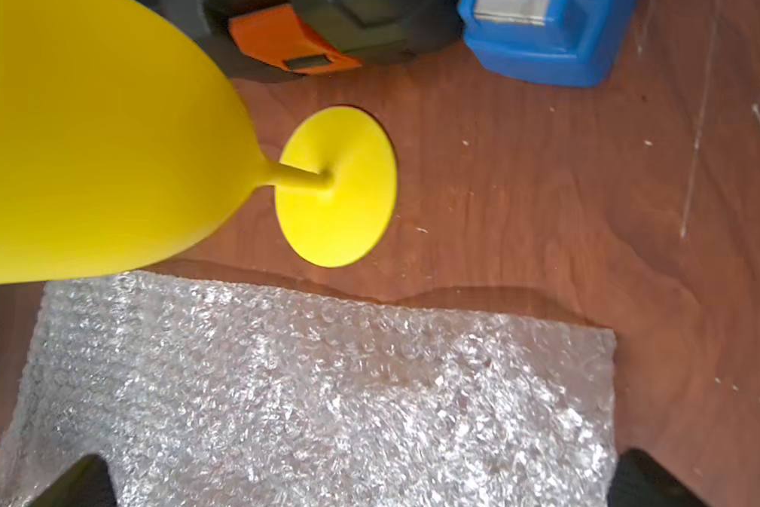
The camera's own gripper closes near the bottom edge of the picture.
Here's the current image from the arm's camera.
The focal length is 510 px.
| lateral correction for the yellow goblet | left |
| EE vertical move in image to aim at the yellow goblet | up |
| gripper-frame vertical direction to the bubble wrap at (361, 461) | down |
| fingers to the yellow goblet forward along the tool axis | 1.4 inches |
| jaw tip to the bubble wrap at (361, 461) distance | 5.8 inches |
